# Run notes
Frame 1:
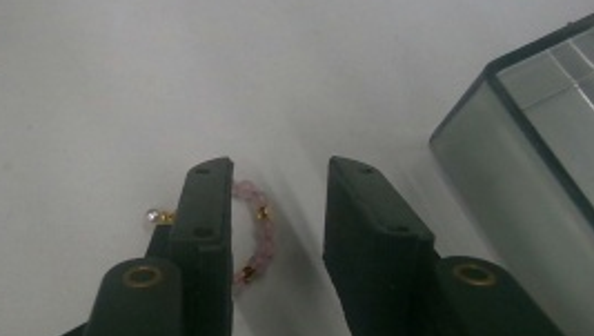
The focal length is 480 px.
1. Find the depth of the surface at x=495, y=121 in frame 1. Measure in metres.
0.091 m
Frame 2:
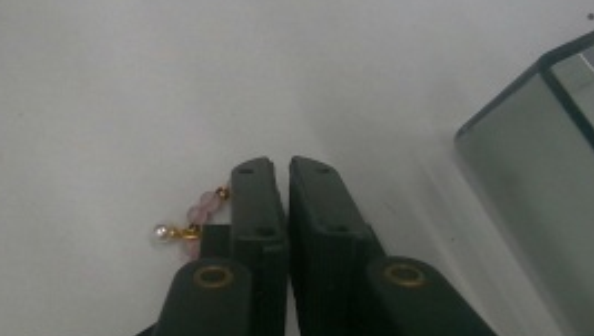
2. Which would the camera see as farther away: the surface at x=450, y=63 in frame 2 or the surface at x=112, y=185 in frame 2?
the surface at x=450, y=63 in frame 2
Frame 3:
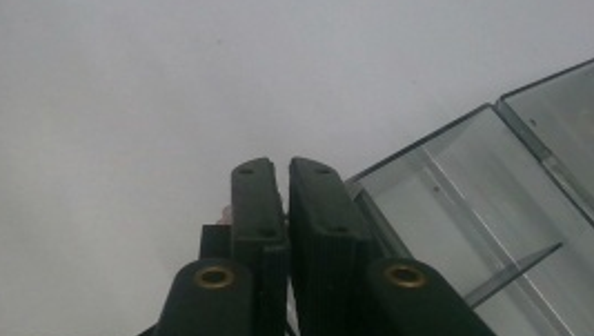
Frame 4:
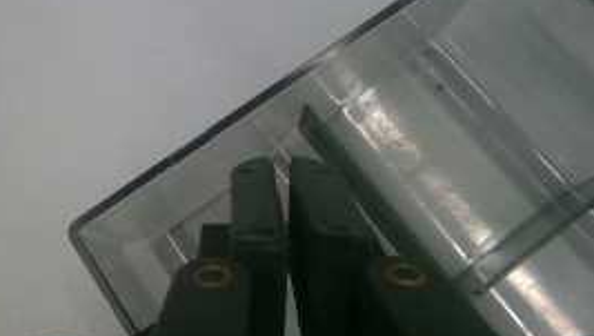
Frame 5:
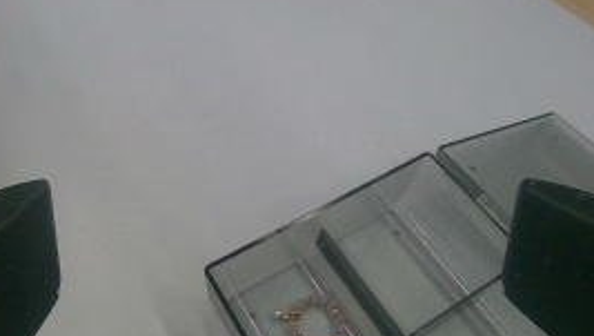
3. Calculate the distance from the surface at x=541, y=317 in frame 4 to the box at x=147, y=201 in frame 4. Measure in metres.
0.109 m
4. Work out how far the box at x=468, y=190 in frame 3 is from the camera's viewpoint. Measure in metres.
0.242 m
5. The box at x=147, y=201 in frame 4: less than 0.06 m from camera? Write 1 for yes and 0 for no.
0
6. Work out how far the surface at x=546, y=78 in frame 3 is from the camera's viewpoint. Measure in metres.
0.281 m
